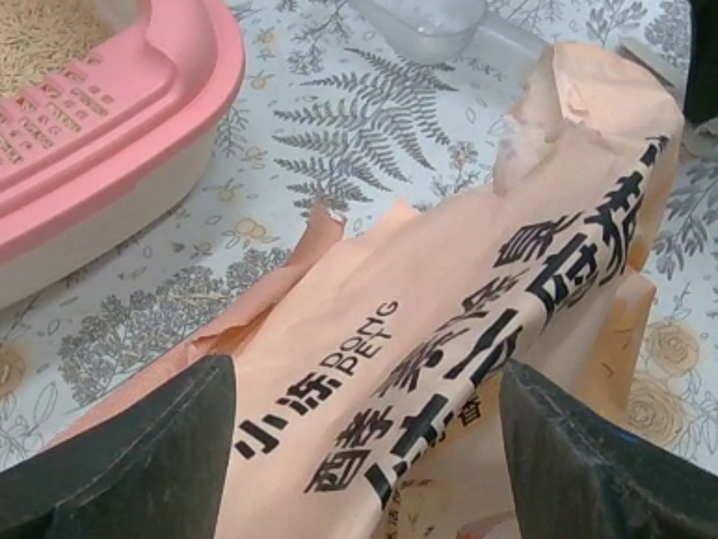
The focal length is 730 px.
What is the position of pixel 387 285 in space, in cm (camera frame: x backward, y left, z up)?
(-22.6, -0.9, -0.5)

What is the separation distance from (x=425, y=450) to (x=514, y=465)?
2.4cm

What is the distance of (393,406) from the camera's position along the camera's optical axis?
0.525 feet

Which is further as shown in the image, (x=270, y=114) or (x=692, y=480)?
(x=270, y=114)

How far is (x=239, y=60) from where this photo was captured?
0.349 metres

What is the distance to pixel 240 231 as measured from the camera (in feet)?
1.293

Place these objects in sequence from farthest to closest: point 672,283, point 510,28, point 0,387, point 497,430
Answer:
point 510,28 → point 672,283 → point 0,387 → point 497,430

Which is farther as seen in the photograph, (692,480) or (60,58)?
(60,58)

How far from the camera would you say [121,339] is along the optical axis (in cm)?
35.7

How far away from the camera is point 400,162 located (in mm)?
425

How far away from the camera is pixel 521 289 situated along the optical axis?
0.176m

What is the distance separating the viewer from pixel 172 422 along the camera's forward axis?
10.7 centimetres

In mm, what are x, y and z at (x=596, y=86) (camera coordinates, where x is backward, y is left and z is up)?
(-265, -87, 67)

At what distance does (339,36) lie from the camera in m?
0.481

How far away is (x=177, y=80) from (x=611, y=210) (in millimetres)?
208

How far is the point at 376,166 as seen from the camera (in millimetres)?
422

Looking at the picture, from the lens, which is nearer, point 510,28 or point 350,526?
point 350,526

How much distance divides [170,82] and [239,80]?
0.036 meters

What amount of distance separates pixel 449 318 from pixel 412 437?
4.8cm

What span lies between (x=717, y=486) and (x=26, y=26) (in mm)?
475

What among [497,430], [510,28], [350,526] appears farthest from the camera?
[510,28]

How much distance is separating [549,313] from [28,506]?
127 mm

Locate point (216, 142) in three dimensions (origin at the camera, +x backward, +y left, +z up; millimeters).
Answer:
(-426, 82, 73)
